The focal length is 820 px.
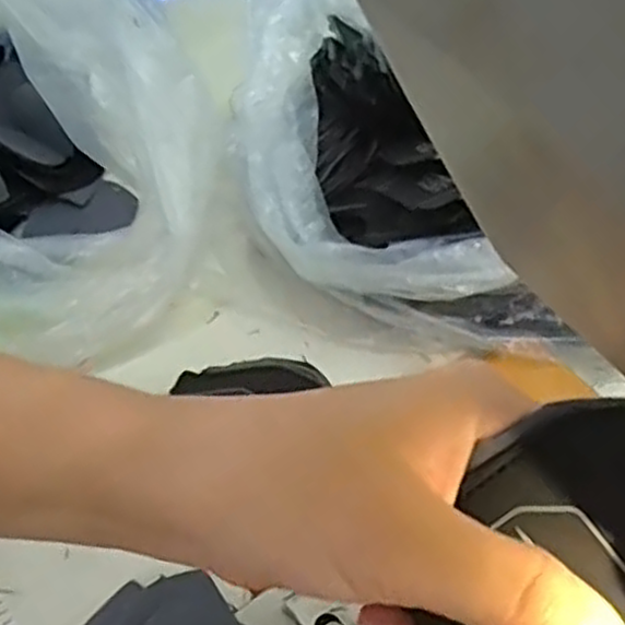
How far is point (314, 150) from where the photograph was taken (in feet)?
1.50

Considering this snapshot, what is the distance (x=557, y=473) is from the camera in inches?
7.19

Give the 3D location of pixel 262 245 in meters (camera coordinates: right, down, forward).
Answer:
(-0.030, -0.038, 0.477)

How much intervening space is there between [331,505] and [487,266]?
240 mm

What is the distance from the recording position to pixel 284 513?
0.17m

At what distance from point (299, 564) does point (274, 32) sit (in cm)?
35.9

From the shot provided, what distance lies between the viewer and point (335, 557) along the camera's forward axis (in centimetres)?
16.6

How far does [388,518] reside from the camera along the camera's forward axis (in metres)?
0.17

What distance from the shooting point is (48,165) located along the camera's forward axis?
50.1cm

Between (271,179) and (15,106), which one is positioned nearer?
(271,179)

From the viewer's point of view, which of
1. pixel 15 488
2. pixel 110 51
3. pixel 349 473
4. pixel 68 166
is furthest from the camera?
pixel 68 166

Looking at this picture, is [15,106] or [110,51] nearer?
[110,51]

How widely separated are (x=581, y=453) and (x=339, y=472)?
55mm

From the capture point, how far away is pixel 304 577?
0.556ft

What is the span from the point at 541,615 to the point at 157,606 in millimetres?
221

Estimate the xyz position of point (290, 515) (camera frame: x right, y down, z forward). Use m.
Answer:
(-0.005, 0.043, 0.170)

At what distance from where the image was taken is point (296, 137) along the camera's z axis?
44.0cm

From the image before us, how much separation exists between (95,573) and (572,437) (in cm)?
24.6

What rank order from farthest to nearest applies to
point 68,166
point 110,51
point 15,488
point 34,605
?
point 68,166 > point 110,51 > point 34,605 > point 15,488

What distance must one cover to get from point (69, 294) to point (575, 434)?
0.29m

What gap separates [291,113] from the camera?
1.441 feet

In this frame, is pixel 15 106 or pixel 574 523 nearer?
pixel 574 523

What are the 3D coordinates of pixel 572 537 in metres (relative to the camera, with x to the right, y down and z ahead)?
(0.056, 0.050, 0.181)
